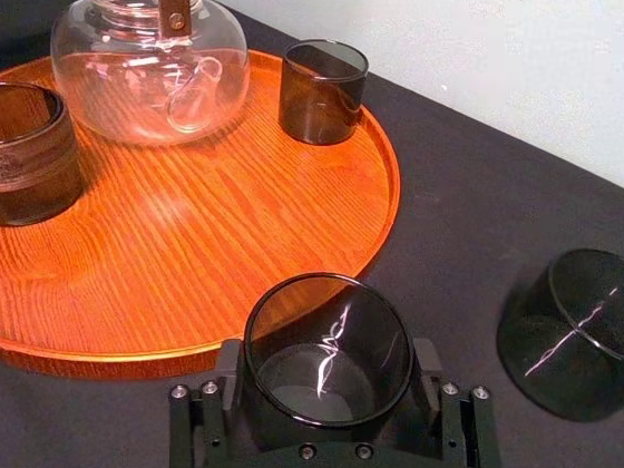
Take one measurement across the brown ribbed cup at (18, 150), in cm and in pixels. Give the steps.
Real size: about 8.7 cm
Edges: (18, 83), (18, 225)
Size in the image = 225 - 83 = 142 px
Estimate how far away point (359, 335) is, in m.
0.20
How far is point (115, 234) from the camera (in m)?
0.26
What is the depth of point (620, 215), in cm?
33.4
